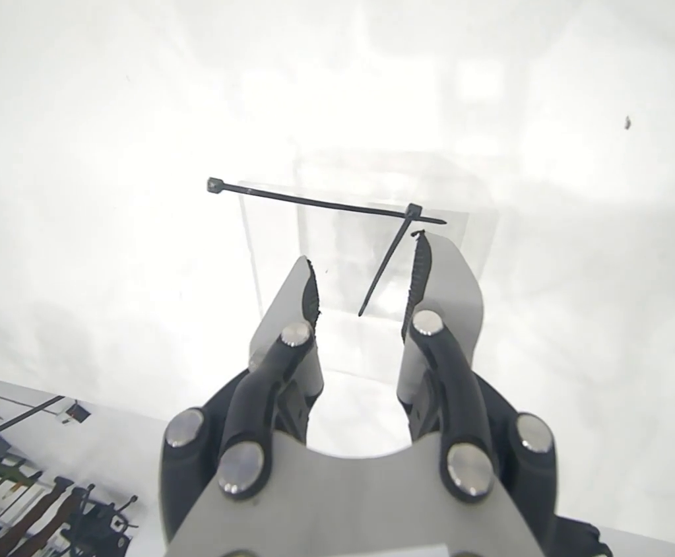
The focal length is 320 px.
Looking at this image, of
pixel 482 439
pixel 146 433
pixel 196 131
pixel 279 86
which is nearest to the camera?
pixel 482 439

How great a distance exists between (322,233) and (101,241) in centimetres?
16.3

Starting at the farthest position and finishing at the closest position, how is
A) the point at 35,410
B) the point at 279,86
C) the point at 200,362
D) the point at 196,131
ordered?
the point at 35,410, the point at 200,362, the point at 196,131, the point at 279,86

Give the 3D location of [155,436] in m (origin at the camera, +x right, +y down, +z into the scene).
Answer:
(-1.309, 1.146, 2.369)

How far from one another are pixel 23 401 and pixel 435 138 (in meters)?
3.75

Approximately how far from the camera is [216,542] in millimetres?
53

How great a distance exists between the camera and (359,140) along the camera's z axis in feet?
0.42

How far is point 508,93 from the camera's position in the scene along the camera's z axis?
0.334ft

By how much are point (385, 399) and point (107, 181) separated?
0.23 m

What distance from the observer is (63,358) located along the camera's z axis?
0.33 meters

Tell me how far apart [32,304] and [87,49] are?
0.811 ft

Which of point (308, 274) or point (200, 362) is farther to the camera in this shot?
point (200, 362)

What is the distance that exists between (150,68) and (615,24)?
0.18 metres

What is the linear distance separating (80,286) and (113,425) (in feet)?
9.46

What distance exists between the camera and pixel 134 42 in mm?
135

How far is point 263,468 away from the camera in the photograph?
6.0 centimetres

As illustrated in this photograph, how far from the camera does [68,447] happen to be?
3022 mm

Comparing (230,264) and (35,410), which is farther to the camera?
(35,410)

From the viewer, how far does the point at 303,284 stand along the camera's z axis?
109mm

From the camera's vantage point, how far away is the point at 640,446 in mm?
172

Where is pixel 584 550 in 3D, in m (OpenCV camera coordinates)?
(0.551, 0.599, 0.632)

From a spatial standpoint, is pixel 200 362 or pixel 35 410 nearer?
pixel 200 362

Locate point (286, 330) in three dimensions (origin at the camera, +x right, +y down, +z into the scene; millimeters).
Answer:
(-13, 14, 88)
